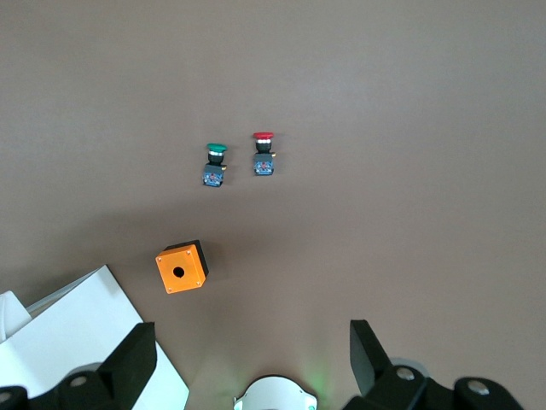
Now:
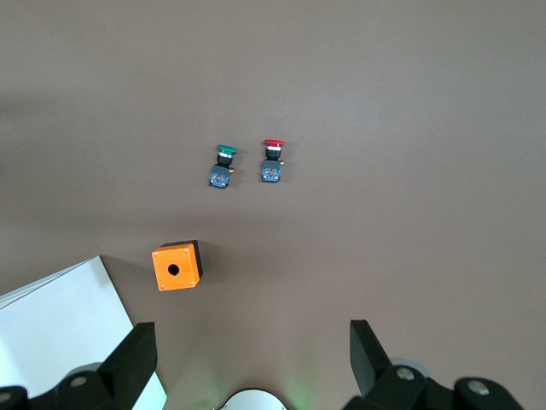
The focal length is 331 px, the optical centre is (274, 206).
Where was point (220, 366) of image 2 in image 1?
[236, 357]
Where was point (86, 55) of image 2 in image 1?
[64, 67]
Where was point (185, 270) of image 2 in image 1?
[190, 271]
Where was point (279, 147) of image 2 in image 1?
[269, 139]
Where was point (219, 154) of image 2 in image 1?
[210, 153]
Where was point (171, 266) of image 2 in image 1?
[175, 269]
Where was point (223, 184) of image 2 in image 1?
[217, 183]
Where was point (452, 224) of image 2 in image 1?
[452, 197]
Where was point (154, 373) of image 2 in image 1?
[171, 369]
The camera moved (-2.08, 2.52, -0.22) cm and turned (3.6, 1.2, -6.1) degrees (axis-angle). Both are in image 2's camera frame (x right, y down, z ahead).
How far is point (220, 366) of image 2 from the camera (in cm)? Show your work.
Same point in image 1: (236, 357)
Lens distortion: small
Corrected for the turn = (236, 357) rotated by (-3.6, -1.2, 6.1) degrees = (210, 378)
Disparity in y = 378 − 366 = 12 px
Pixels from centre = 378 − 206 = 172 px
Depth = (focal length × move down − pixels from centre × move ahead) / disparity = (331 × 2.52 − 172 × (-0.22)) / 12 = (834.12 − (-37.84)) / 12 = 871.96 / 12 = 72.7 cm
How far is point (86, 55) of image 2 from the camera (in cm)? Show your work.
Same point in image 1: (64, 67)
Lens distortion: small
Corrected for the turn = (64, 67) rotated by (-3.6, -1.2, 6.1) degrees = (75, 68)
Disparity in y = 68 − 55 = 13 px
Pixels from centre = 68 − 206 = -138 px
Depth = (focal length × move down − pixels from centre × move ahead) / disparity = (331 × 2.52 − (-138) × (-0.22)) / 13 = (834.12 − 30.36) / 13 = 803.76 / 13 = 61.8 cm
